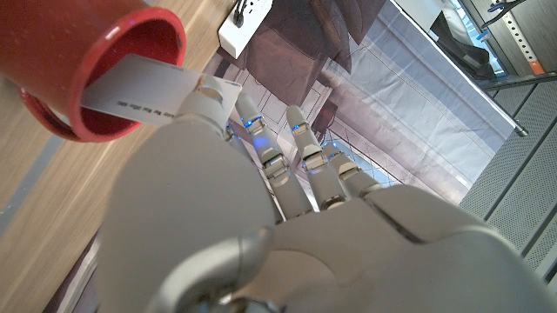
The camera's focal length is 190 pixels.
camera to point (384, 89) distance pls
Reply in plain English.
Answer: About 52.3 cm.
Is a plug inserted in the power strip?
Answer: Yes, a dark plug is inserted in the power strip.
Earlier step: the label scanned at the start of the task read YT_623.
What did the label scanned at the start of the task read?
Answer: The label scanned at the start of the task read YT_623.
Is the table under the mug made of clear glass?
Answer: No, the table has a wood-look surface rather than clear glass.
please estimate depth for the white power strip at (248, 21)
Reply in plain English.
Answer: Approximately 39.9 cm.
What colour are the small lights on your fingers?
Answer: Blue
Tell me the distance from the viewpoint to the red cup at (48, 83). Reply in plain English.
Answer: Depth: 9.1 cm.
